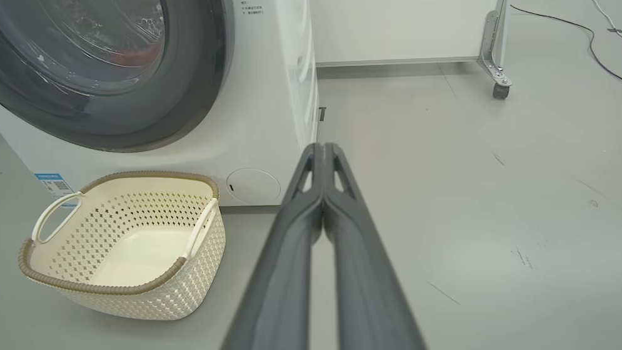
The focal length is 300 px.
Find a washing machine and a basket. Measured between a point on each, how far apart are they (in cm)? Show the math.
Washing machine: at (114, 7), depth: about 45.0 cm
Basket: at (128, 258), depth: about 58.1 cm
Offset in the image plane: about 42.6 cm
Depth offset = 58.1 - 45.0 = 13.1 cm
Total distance = sqrt(offset in the image plane^2 + depth offset^2) = sqrt(42.6^2 + 13.1^2) = 44.6 cm
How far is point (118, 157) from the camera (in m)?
0.56
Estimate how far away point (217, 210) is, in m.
0.49
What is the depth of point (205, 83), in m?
0.43
